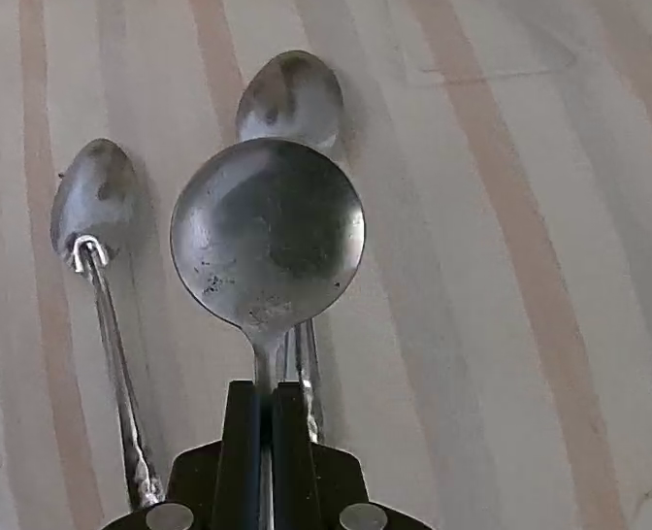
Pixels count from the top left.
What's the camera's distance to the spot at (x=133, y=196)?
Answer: 0.194 m
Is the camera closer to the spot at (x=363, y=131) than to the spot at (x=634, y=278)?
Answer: nope
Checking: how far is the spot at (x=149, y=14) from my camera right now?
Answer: 0.218 m
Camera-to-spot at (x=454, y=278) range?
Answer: 0.175 m
